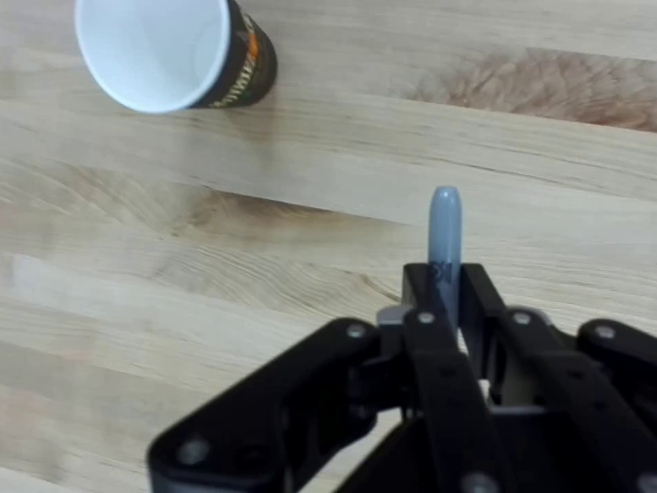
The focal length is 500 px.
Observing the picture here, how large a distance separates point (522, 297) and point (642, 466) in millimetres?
286

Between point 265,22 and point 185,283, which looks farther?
point 185,283

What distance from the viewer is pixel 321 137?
1.188 ft

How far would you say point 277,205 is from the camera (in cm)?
37.9

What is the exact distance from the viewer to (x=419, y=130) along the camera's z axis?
343 millimetres

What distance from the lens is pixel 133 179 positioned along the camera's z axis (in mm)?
408

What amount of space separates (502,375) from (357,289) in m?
0.246

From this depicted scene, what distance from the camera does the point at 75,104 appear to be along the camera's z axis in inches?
16.19

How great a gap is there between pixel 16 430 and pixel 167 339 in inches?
7.45

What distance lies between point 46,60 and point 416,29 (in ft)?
0.960

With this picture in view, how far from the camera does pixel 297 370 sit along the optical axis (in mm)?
105

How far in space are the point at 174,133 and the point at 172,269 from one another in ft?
0.351

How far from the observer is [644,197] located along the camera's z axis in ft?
1.023

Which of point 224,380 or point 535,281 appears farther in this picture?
point 224,380

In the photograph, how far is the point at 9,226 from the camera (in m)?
0.447

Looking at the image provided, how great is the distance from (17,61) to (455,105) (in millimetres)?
350

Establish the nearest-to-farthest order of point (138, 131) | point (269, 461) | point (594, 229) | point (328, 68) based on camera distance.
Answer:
point (269, 461) < point (594, 229) < point (328, 68) < point (138, 131)

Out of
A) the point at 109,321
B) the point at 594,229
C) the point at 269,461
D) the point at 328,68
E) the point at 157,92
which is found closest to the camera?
the point at 269,461

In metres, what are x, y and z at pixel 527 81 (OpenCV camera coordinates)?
(0.129, -0.107, 0.320)

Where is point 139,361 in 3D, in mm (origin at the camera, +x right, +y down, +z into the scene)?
(-159, 98, 434)

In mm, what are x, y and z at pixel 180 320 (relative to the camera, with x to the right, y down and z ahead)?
(-120, 60, 417)

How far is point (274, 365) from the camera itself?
0.351 ft

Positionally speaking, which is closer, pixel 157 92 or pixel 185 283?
pixel 157 92
